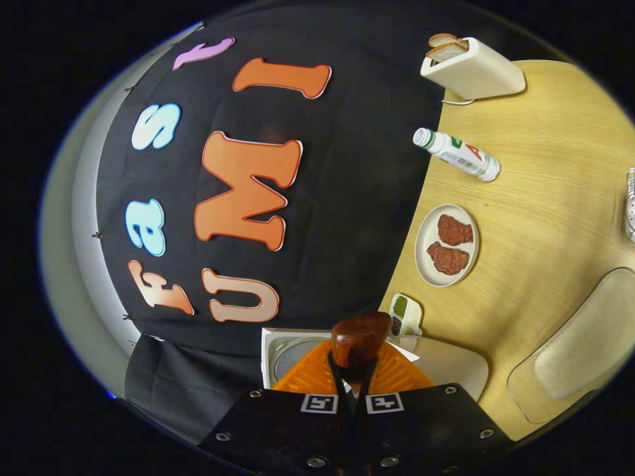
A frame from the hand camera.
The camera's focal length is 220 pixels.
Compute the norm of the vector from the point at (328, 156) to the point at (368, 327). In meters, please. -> 0.565 m
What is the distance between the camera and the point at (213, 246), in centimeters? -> 66.2 cm
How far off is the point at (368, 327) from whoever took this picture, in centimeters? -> 9.4 cm
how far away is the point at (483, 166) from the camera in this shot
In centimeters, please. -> 26.2 cm
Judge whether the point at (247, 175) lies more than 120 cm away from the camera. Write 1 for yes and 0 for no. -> 0
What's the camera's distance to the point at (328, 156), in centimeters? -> 56.3 cm
